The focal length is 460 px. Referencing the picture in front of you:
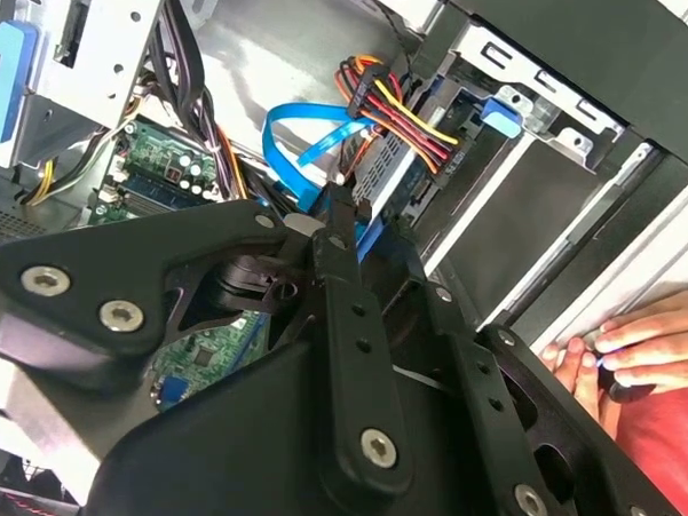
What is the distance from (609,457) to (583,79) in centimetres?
13.6

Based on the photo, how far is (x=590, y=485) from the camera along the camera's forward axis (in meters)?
0.091

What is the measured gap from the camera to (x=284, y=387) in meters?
0.077

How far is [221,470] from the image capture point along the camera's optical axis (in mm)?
60

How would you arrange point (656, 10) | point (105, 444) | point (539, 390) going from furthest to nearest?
point (656, 10)
point (539, 390)
point (105, 444)

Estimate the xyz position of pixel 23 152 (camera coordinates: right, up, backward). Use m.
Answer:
(-0.138, 0.045, -0.189)

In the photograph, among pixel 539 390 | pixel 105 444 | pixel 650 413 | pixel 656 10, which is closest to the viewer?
pixel 105 444

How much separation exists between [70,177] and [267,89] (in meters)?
0.159

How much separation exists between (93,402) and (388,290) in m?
0.089

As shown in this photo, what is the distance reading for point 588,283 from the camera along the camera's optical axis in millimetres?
217

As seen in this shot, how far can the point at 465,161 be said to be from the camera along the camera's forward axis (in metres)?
0.205

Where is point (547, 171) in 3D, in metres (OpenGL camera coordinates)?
(0.120, 0.051, -0.268)

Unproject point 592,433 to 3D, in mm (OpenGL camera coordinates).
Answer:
(55, -39, -101)

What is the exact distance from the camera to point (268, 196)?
297 mm

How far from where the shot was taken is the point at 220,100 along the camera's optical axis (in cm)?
33.0

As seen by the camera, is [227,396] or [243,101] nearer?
[227,396]

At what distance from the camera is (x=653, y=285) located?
0.451 metres

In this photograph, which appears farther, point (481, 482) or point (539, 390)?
point (539, 390)

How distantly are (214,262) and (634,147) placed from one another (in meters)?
0.181

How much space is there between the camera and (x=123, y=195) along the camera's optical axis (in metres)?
0.333

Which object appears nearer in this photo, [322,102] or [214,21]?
[214,21]

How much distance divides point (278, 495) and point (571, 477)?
0.068 metres

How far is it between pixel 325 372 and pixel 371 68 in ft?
0.488
